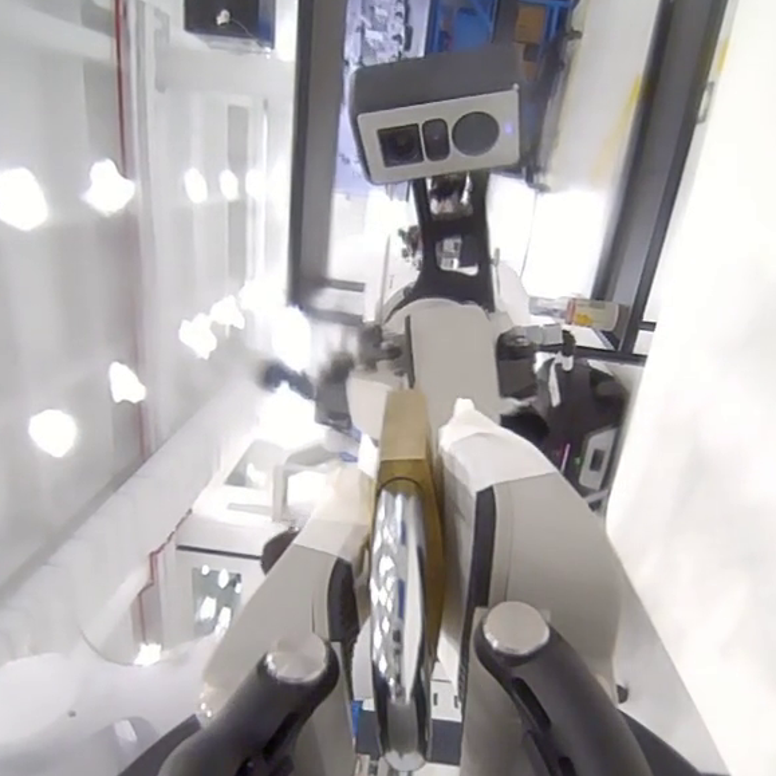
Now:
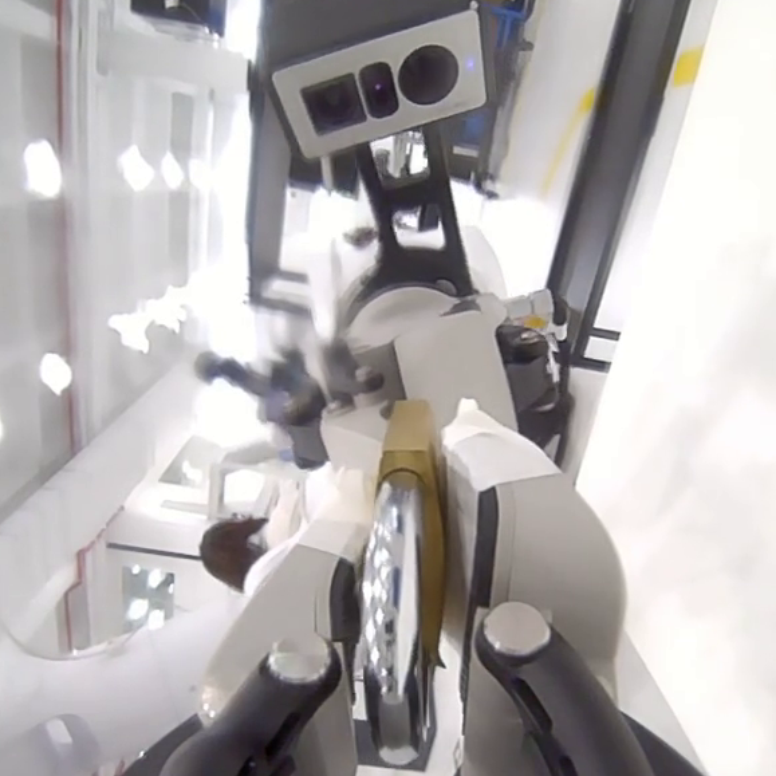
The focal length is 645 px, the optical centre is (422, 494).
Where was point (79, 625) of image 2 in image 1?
[153, 624]
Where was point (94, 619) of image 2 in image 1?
[167, 618]
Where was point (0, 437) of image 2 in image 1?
[75, 446]
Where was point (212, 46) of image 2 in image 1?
[264, 58]
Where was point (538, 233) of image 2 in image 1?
[588, 225]
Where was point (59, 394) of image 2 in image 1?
[131, 404]
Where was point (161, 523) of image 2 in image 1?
[227, 525]
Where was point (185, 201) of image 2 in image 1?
[243, 211]
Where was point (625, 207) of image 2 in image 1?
[671, 198]
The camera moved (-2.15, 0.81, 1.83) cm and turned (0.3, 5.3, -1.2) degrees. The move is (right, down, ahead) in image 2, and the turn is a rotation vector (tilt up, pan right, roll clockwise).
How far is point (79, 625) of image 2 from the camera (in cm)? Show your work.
In image 1: (153, 624)
Lens distortion: small
Corrected for the turn = (153, 624) rotated by (-0.3, -5.3, 1.2) degrees = (77, 627)
Parallax in x = 77 - 79 = -2 px, too small to triangulate
Depth by eye ≈ 557.6 cm
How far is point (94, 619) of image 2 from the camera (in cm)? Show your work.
In image 1: (167, 618)
Lens distortion: small
Corrected for the turn = (167, 618) rotated by (-0.3, -5.3, 1.2) degrees = (92, 621)
Parallax in x = 92 - 94 = -2 px, too small to triangulate
Depth by eye ≈ 576.3 cm
